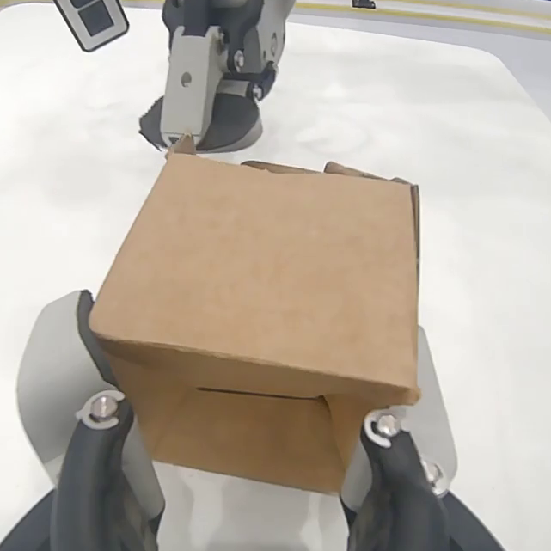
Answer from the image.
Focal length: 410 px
The estimated width of the carton at (266, 271) is eight centimetres.
